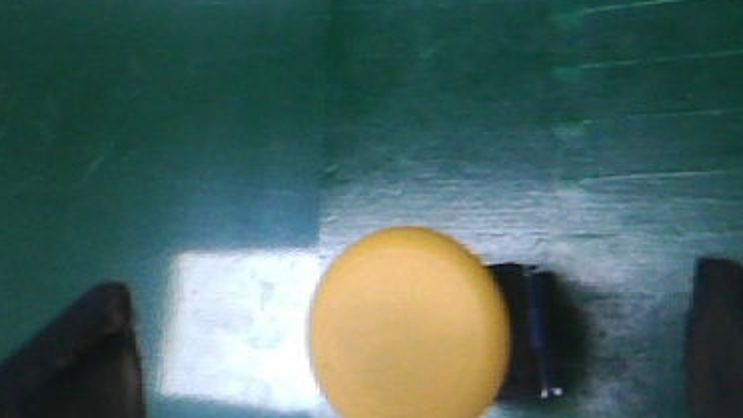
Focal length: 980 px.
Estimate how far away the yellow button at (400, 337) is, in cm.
18.8
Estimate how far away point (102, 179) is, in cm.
28.2
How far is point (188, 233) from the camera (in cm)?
27.0
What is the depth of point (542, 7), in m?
0.258
